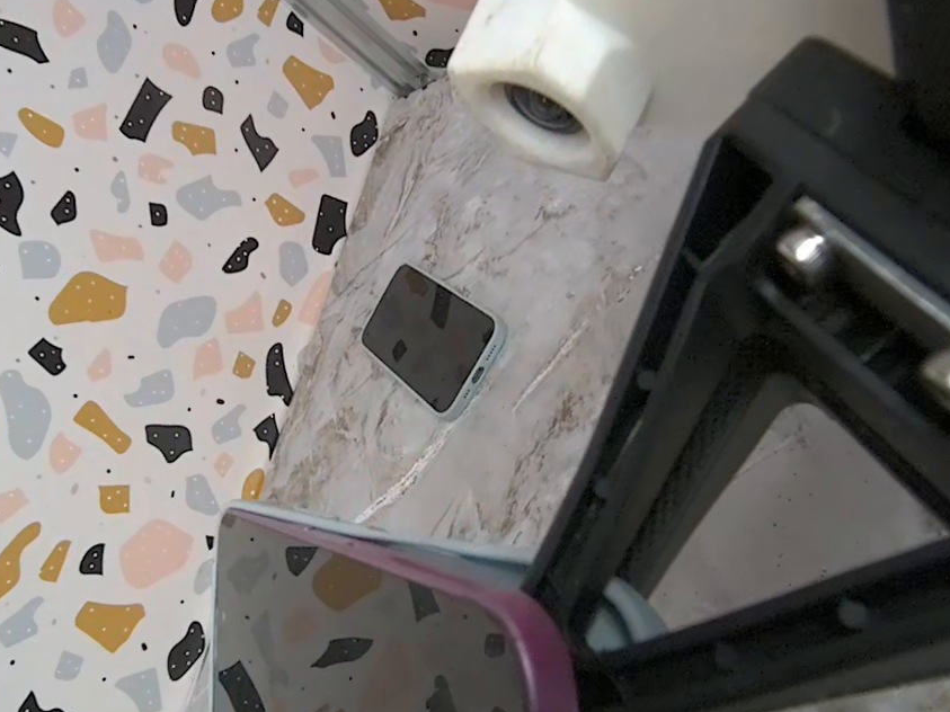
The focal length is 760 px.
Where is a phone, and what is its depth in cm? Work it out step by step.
Position in the image: (433, 337)
Opposite edges: (404, 381), (457, 295)
Apparent size = sqrt((457 - 404)^2 + (381 - 295)^2) = 101 px
Real size ≈ 6.8 cm
Depth = focal length * real size / apparent size = 760 * 6.8 / 101 = 51.2 cm
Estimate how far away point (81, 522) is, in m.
0.623
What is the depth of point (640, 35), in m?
0.127
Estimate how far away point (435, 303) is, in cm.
55.2
